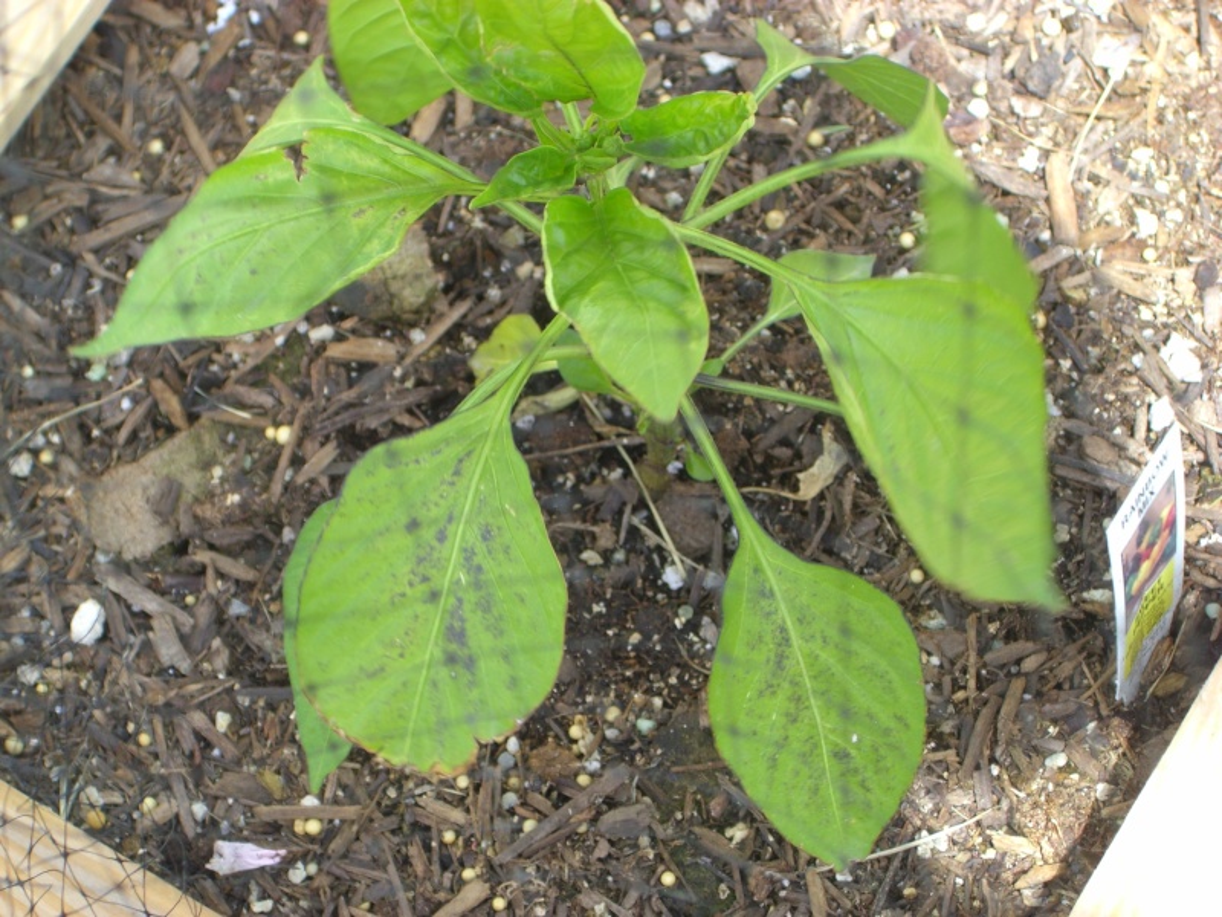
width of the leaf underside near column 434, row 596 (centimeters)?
approximately 7.2 cm

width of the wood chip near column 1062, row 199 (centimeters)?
approximately 1.0 cm

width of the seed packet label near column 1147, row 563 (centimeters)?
approximately 2.3 cm

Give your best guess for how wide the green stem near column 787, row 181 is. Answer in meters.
approximately 0.005 m

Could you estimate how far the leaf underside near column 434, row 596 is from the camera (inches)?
approximately 18.4 in

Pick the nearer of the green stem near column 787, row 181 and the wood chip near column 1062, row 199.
the green stem

